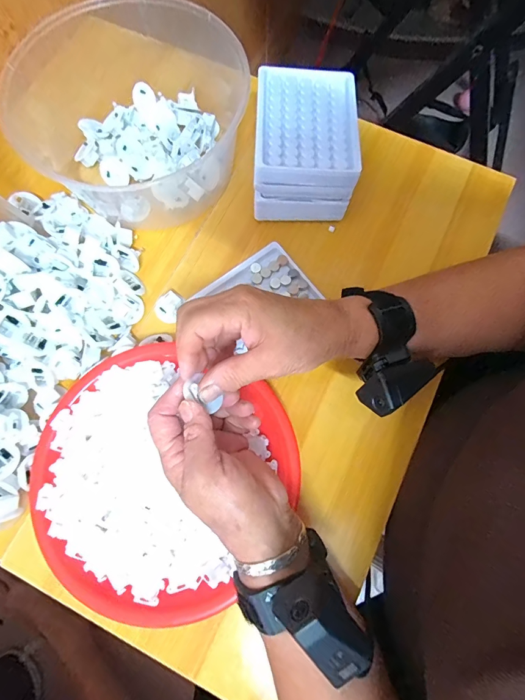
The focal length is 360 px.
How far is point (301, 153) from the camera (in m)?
0.34
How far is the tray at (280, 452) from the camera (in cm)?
32.2
